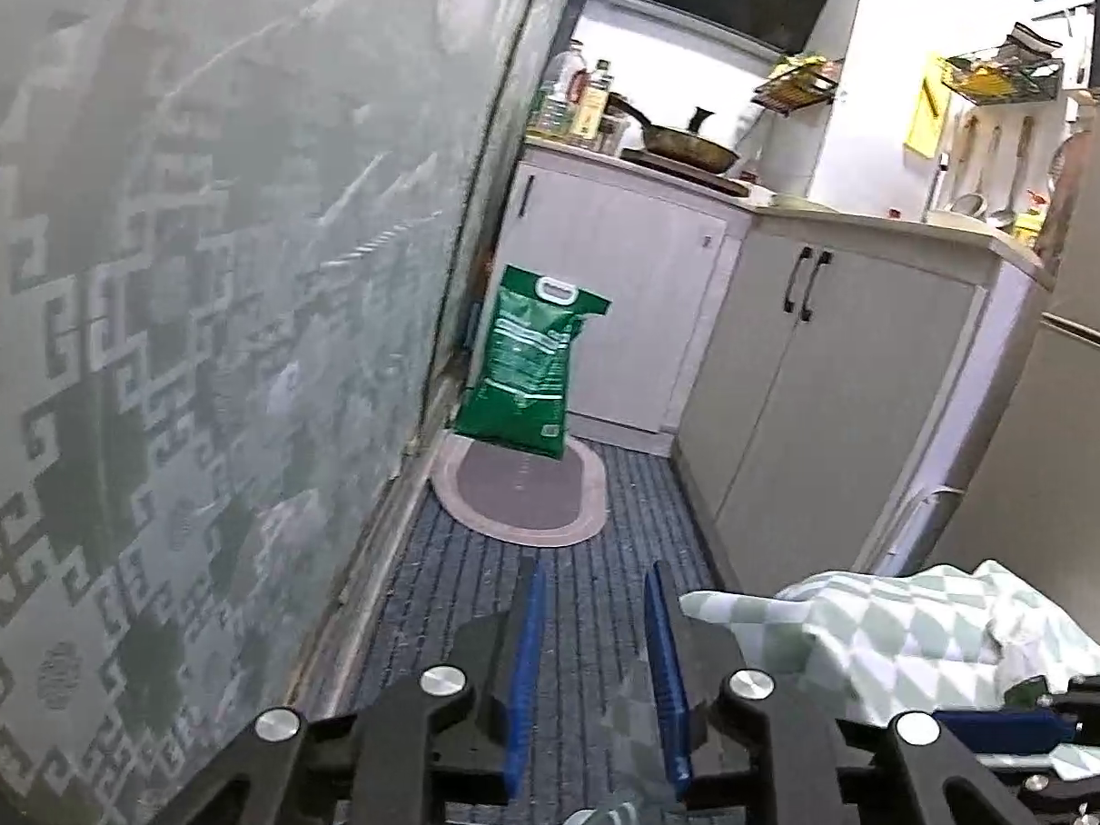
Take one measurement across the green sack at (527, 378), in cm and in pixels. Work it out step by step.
True size ≈ 41.8 cm
Opposite edges: (506, 446), (558, 281)
Size in pixels = √((558 - 506)² + (446 - 281)²) = 173 px
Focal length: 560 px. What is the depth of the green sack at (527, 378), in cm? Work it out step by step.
Distance from the camera = focal length × true size / size in pixels = 560 × 41.8 / 173 = 135.3 cm
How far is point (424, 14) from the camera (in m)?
0.328
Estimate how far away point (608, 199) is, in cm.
125.4
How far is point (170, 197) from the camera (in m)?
0.151
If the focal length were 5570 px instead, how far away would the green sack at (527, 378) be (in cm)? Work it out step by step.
Distance from the camera = focal length × true size / size in pixels = 5570 × 41.8 / 173 = 1345.8 cm
